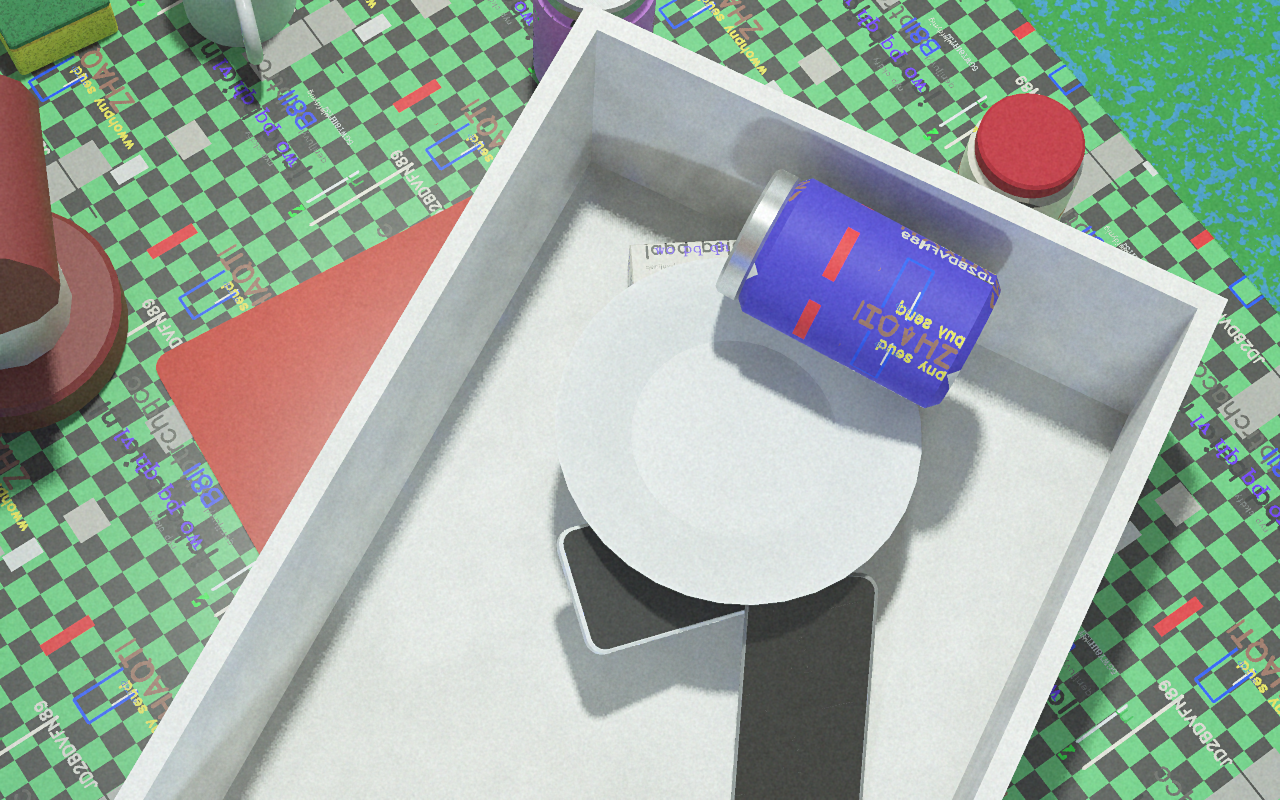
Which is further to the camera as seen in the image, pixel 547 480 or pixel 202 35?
pixel 202 35

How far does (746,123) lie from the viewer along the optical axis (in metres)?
1.39

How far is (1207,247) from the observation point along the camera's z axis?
60.49 inches

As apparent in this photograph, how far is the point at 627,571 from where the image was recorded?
53.83 inches

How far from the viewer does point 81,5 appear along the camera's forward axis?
1.52 metres

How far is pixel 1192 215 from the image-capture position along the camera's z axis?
154.4cm

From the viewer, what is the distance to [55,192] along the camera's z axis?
1.52m

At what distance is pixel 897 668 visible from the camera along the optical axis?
1.42 metres

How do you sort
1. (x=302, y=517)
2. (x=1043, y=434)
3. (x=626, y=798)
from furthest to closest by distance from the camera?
(x=1043, y=434)
(x=626, y=798)
(x=302, y=517)

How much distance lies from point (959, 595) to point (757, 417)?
0.17 m

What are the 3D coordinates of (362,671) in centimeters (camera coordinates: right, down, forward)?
(-16.3, 15.9, 141.0)

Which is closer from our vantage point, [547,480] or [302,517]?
[302,517]

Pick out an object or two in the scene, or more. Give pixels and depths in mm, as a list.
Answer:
- plate (728,445): 1395 mm

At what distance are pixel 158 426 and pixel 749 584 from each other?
38.2 centimetres

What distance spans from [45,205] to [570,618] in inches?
15.18

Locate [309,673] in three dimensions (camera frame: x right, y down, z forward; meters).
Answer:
(-0.194, 0.160, 1.408)

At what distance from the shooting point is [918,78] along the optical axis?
157.2 cm

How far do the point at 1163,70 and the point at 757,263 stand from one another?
1.07 metres
